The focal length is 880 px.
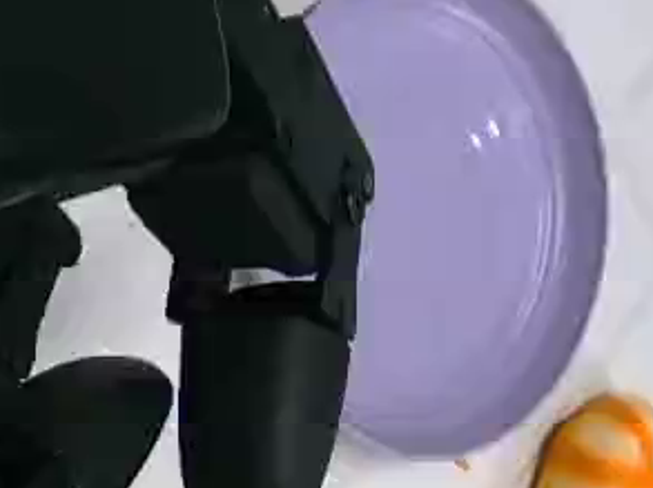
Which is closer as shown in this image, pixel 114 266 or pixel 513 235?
pixel 114 266

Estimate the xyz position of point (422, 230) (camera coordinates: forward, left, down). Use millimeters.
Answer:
(375, -39, -5)

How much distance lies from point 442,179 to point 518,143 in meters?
0.045

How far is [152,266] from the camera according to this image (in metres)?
0.302

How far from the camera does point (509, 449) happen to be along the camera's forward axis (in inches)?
16.43

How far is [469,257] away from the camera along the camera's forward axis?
392 mm

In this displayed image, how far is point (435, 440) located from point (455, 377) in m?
0.036

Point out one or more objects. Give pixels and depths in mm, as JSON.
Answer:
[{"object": "plate", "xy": [475, 197], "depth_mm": 394}]

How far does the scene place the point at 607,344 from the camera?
1.520 ft

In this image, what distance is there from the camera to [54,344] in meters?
0.278

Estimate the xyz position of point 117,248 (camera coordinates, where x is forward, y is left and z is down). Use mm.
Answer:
(293, 71, 2)

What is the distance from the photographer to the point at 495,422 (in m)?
0.375

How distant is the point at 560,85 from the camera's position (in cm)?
40.0

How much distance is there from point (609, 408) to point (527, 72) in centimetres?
16.8

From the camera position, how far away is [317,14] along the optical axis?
1.092 ft

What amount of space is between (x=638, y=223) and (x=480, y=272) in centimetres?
12.8

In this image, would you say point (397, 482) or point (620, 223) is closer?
point (397, 482)

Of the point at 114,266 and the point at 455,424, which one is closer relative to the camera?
the point at 114,266
